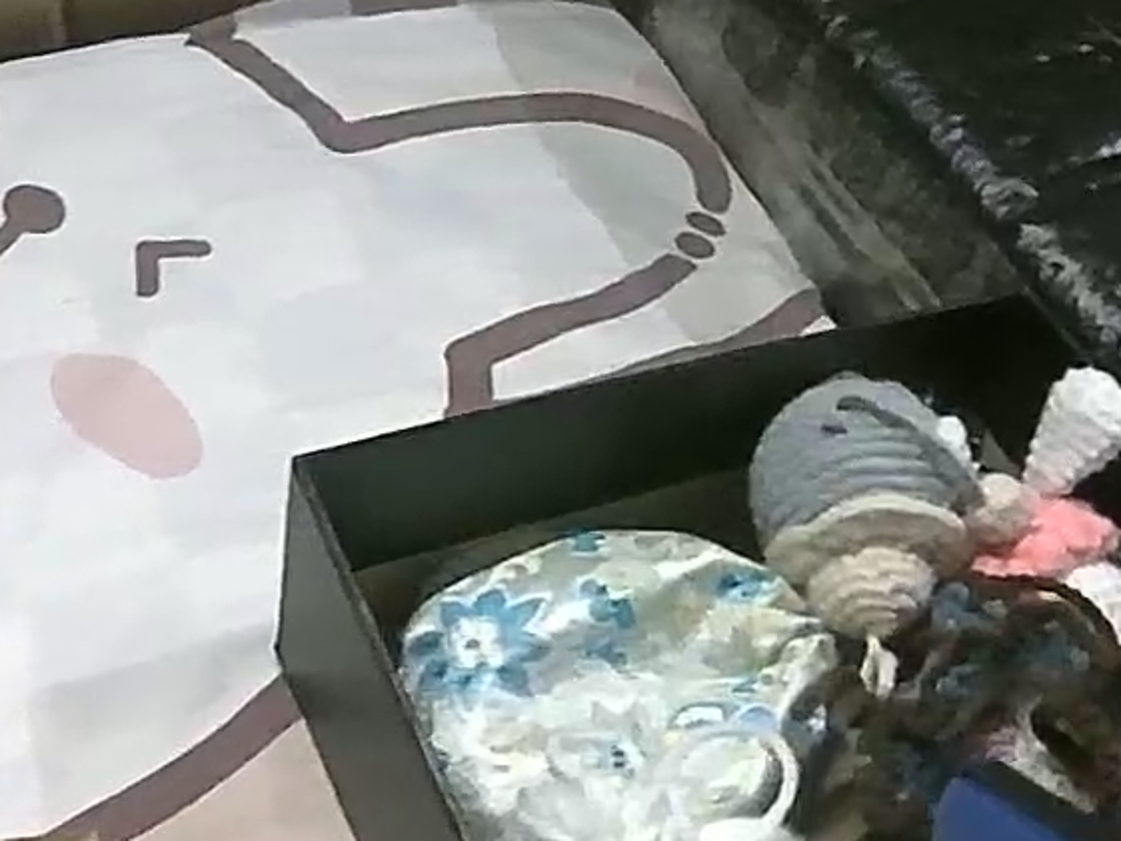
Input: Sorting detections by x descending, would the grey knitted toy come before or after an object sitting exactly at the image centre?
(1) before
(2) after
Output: 1
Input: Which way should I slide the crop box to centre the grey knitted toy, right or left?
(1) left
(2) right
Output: 2
